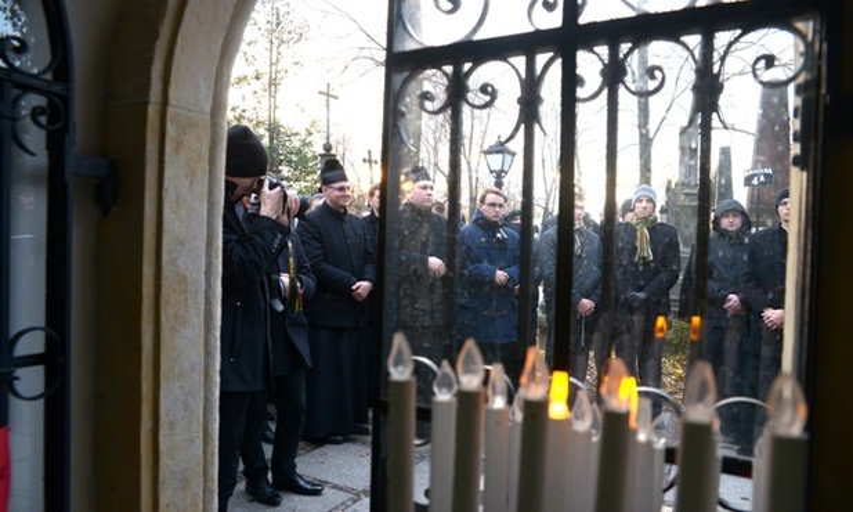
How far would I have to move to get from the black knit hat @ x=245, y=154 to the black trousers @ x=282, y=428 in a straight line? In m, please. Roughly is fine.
Straight-line distance, the black knit hat @ x=245, y=154 to the black trousers @ x=282, y=428: 1.6 meters.
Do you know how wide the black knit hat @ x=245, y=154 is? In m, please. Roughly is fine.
Measured across, the black knit hat @ x=245, y=154 comes to 0.2 meters.
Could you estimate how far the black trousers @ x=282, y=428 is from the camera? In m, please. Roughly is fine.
The black trousers @ x=282, y=428 is at a depth of 5.0 meters.
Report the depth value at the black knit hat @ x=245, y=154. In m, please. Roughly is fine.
The depth of the black knit hat @ x=245, y=154 is 4.4 meters.
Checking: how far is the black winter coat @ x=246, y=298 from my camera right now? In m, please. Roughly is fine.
Relative to the camera, the black winter coat @ x=246, y=298 sits at a depth of 4.5 meters.
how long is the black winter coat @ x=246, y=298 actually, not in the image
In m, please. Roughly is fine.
Judging from the image, the black winter coat @ x=246, y=298 is about 0.8 meters long.
